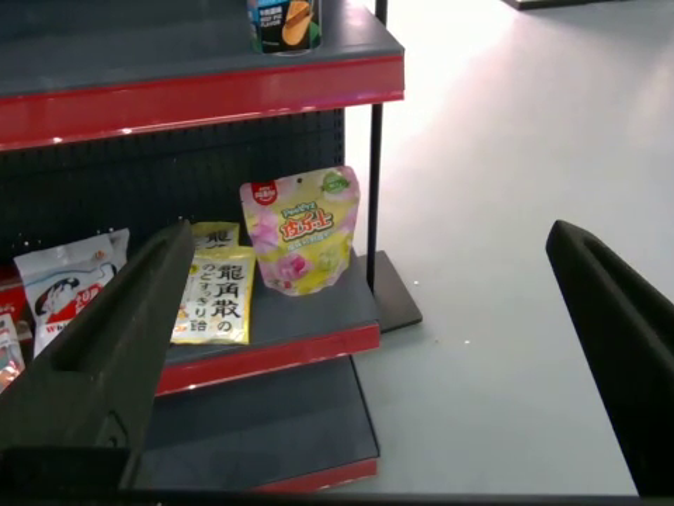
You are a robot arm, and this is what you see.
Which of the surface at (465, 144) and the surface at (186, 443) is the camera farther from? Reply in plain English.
The farther one is the surface at (465, 144).
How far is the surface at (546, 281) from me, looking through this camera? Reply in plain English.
The camera is 59 inches from the surface at (546, 281).
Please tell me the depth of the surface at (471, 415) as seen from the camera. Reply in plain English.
46 inches.
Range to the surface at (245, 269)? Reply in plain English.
About 31 inches.
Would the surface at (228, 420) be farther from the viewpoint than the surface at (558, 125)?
No.
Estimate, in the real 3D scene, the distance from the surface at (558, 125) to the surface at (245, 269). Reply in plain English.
The distance is about 74 inches.
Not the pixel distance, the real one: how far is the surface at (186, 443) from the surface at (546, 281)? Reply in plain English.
I'd say 46 inches.
